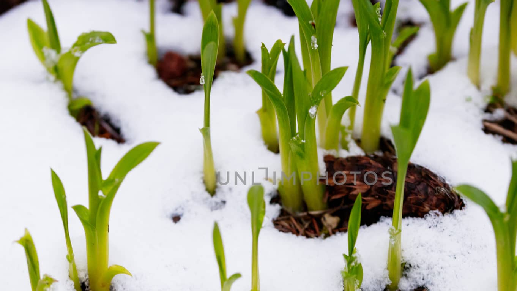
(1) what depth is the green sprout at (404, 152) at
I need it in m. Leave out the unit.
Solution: 0.437
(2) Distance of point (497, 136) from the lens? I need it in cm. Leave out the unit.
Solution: 59.0
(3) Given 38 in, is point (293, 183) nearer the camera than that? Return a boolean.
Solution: True
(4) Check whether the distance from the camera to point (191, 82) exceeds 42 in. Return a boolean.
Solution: False
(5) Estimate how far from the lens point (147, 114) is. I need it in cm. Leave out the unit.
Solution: 60.5
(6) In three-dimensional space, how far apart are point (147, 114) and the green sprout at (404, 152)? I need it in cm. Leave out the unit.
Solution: 24.9
